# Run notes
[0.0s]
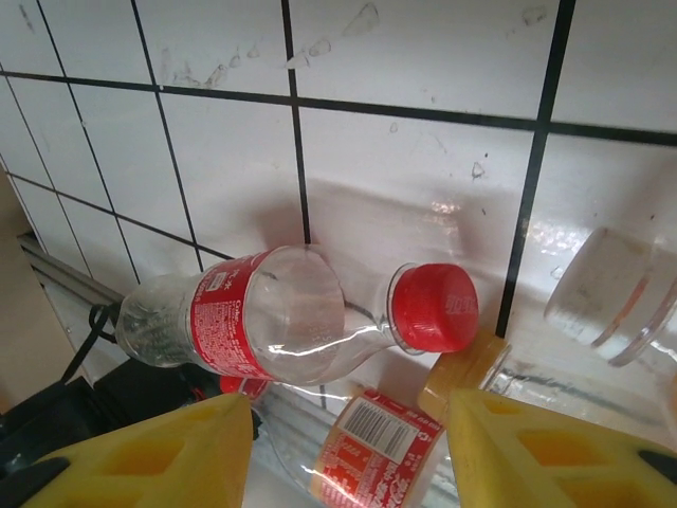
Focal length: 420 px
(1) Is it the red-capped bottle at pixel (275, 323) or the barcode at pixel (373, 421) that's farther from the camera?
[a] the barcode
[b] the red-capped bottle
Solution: [a]
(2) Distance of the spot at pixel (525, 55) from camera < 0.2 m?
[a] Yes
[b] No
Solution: [a]
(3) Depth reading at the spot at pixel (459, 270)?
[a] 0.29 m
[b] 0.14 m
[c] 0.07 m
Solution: [b]
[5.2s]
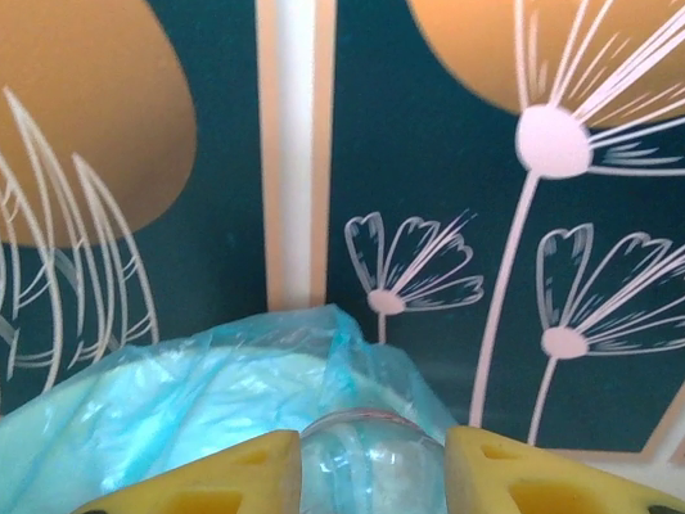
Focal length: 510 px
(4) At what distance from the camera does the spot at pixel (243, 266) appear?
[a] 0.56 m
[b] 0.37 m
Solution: [b]
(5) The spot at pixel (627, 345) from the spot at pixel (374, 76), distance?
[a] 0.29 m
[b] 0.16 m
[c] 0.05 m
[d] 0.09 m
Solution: [a]
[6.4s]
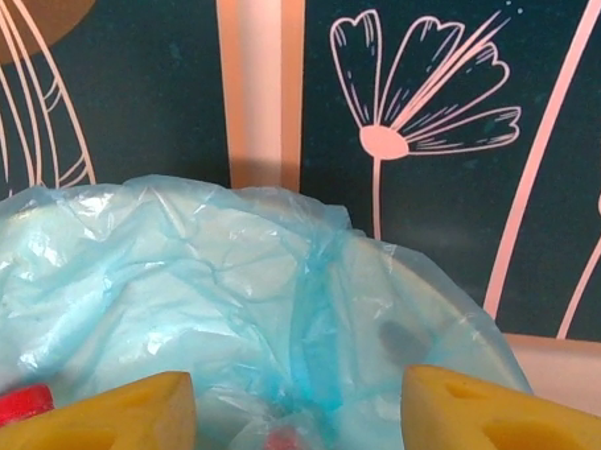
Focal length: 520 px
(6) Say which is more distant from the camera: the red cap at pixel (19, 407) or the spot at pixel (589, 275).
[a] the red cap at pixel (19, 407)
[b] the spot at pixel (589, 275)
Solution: [b]
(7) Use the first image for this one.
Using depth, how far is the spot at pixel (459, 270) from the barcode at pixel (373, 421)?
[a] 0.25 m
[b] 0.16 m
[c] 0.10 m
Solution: [c]
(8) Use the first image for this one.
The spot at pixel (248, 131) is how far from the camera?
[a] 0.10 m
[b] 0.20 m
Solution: [b]
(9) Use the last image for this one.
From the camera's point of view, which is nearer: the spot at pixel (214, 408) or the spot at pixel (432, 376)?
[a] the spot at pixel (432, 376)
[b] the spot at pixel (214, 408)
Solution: [a]
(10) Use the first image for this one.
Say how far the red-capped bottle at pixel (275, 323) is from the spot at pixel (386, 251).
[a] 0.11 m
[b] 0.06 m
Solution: [b]
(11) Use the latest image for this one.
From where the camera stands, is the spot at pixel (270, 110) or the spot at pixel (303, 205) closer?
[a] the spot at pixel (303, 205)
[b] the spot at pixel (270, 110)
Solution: [a]
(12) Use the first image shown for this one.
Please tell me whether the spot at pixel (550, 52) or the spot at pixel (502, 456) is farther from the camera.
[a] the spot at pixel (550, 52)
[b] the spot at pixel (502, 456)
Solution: [a]
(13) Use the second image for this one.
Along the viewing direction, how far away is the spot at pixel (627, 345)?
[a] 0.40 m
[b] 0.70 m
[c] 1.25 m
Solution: [a]
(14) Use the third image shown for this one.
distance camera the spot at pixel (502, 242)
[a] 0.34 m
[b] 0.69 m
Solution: [a]
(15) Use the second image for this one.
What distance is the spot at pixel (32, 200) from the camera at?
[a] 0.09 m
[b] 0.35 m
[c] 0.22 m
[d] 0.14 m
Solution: [b]
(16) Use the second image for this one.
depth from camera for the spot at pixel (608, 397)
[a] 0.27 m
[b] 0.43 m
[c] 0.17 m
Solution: [b]
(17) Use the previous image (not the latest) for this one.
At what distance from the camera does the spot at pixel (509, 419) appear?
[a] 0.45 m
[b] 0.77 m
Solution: [a]
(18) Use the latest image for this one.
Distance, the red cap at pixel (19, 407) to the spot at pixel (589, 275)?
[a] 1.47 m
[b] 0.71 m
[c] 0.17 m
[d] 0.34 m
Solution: [d]
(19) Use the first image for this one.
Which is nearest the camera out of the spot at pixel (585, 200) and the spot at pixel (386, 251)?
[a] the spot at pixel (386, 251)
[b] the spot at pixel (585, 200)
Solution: [b]
